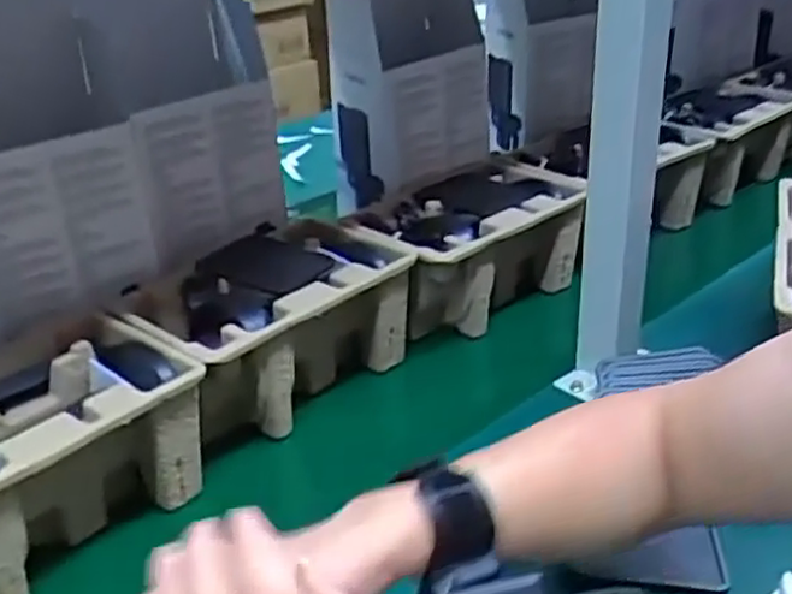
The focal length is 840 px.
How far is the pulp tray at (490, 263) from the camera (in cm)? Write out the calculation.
Endpoints: (400, 242), (578, 242)
Real size ≈ 17.4 cm
Apparent size = 578 − 400 = 178 px
Depth = focal length × real size / apparent size = 840 × 17.4 / 178 = 82.1 cm
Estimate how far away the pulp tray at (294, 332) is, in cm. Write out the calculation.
Endpoints: (169, 345), (414, 252)
Real size ≈ 22.1 cm
Apparent size = √((414 − 169)² + (345 − 252)²) = 262 px
Depth = focal length × real size / apparent size = 840 × 22.1 / 262 = 70.9 cm
